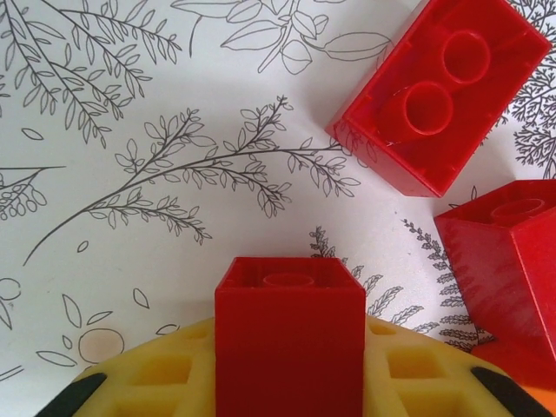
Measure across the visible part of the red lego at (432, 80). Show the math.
Real size ≈ 3.0 cm
Endpoints: (393, 50), (491, 126)
Size in the image = √((491 − 393)² + (126 − 50)²) = 124 px
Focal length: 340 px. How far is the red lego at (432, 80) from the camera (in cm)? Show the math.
Distance from the camera = focal length × real size / size in the image = 340 × 3.0 / 124 = 8.2 cm
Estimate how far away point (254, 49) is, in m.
0.10
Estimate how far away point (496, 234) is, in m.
0.08
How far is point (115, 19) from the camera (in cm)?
9.3
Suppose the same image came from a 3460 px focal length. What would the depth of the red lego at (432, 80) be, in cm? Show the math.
Distance from the camera = focal length × real size / size in the image = 3460 × 3.0 / 124 = 83.7 cm
